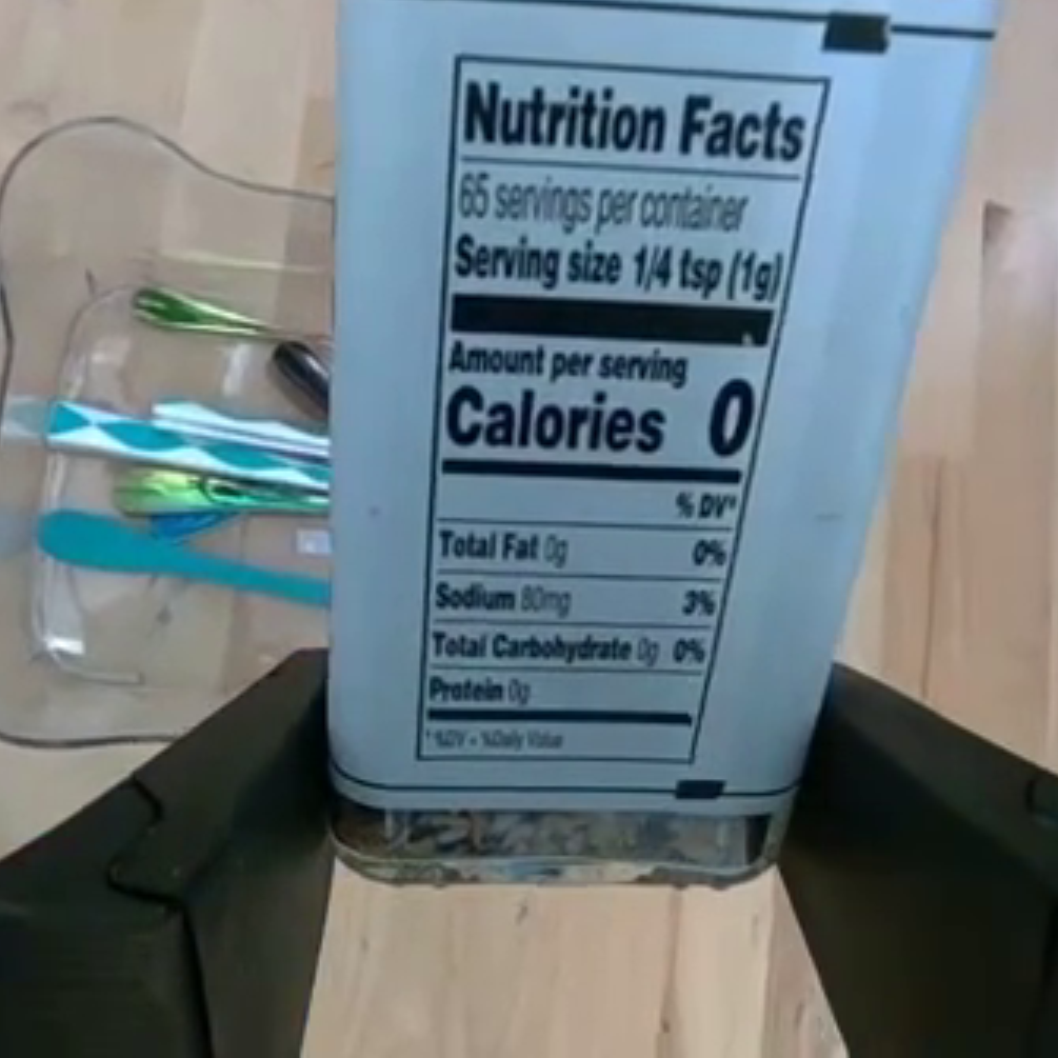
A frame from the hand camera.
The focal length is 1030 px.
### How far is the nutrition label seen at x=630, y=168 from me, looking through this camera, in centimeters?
The camera is 6.6 cm from the nutrition label seen at x=630, y=168.

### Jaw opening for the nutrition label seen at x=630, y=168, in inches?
That'd be about 0.9 in.

